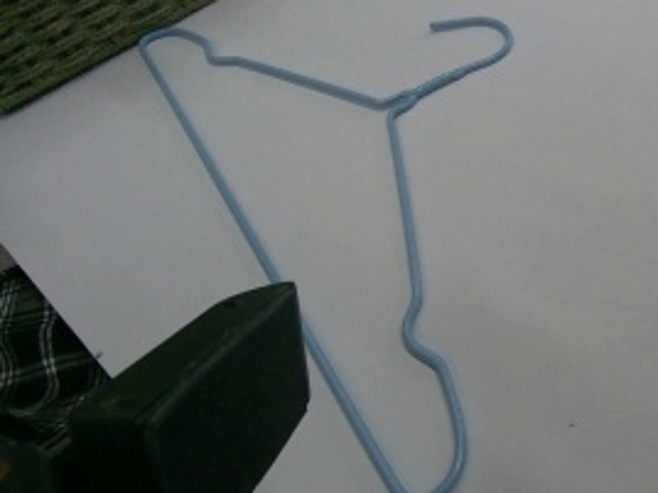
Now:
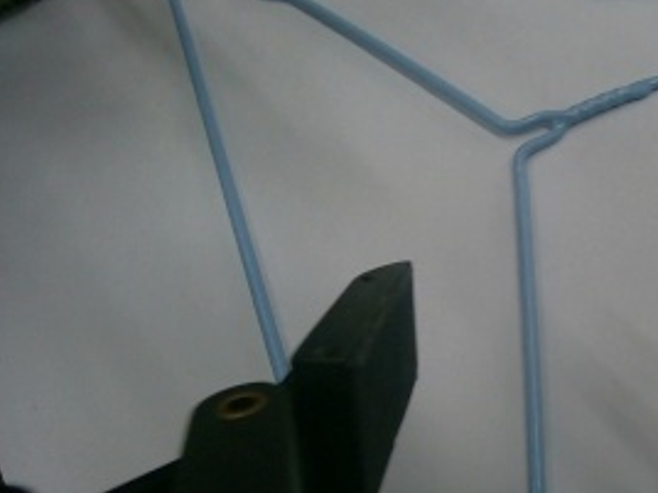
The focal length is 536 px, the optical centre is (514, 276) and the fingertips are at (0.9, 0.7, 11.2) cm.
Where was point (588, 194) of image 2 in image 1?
[433, 129]
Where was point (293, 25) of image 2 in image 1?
[243, 79]
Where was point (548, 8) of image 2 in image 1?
[399, 42]
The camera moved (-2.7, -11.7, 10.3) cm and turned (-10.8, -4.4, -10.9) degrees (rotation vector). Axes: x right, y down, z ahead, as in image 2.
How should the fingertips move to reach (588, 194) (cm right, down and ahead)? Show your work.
Same point in image 1: (433, 129)
Lens distortion: small
Corrected for the turn = (433, 129) rotated by (10.8, 4.4, 10.9) degrees = (511, 5)
Parallax in y = 5 - 194 = -189 px
Pixels from centre = 5 - 276 = -271 px
Depth = (focal length * move down - pixels from centre * move ahead) / parallax = (536 * (-11.7) - (-271) * 10.3) / (-189) = (-6271.2 - (-2791.3)) / (-189) = -3479.9 / (-189) = 18.4 cm
Right of the camera = (x - centre x) * depth / focal length = (588 - 514) * 18.4 / 536 = 2.5 cm
Down from the camera = (y - centre y) * depth / focal length = (194 - 276) * 18.4 / 536 = -2.8 cm
Offset = (right, down, depth) - fingertips = (2.5, -2.8, 18.4) - (0.9, 0.7, 11.2) = (1.6, -3.5, 7.2) cm
Between the fingers? no
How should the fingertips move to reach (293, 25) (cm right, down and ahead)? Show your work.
Same point in image 1: (243, 79)
Lens distortion: small
Corrected for the turn = (243, 79) rotated by (10.8, 4.4, 10.9) degrees = (322, -85)
Parallax in y = -85 - 25 = -110 px
Pixels from centre = -85 - 276 = -361 px
Depth = (focal length * move down - pixels from centre * move ahead) / parallax = (536 * (-11.7) - (-361) * 10.3) / (-110) = (-6271.2 - (-3718.3)) / (-110) = -2552.9 / (-110) = 23.2 cm
Right of the camera: about -9.7 cm
Down from the camera: about -11.0 cm
Offset = (right, down, depth) - fingertips = (-9.7, -11.0, 23.2) - (0.9, 0.7, 11.2) = (-10.6, -11.7, 12.0) cm
Between the fingers? no
